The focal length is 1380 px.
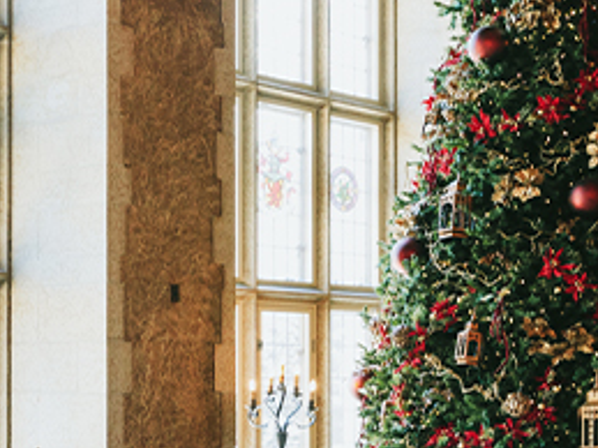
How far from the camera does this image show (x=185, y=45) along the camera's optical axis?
6.92 metres

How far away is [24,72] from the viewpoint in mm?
6827

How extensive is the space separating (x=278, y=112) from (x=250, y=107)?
12.7 inches

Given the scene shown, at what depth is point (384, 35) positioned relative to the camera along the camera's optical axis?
9.25 metres

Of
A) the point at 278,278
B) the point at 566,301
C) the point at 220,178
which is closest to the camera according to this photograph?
the point at 566,301

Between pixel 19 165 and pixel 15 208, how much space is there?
0.22m

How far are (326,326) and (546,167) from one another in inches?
113

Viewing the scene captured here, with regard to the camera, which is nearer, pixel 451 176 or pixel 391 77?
pixel 451 176

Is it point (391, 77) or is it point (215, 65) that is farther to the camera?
point (391, 77)

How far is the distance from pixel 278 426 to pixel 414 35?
321cm

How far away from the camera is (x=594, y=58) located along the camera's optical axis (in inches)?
238

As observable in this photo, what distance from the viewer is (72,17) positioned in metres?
6.62

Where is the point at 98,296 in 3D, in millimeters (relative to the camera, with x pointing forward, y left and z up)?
(6432, 943, -341)

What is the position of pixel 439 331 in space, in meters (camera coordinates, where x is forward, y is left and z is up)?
(6.26, -0.63, -0.48)

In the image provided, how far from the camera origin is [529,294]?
237 inches

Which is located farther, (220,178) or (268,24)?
(268,24)

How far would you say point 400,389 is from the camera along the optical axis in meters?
6.33

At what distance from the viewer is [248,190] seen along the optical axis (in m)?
8.16

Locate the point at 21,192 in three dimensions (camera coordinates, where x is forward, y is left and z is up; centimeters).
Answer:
(679, 138, 15)

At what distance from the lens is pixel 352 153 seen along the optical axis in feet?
29.6

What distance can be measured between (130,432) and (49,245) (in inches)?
38.8

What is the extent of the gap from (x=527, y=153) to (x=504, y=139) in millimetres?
117

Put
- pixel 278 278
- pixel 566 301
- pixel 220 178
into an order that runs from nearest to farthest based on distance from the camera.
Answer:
pixel 566 301 → pixel 220 178 → pixel 278 278
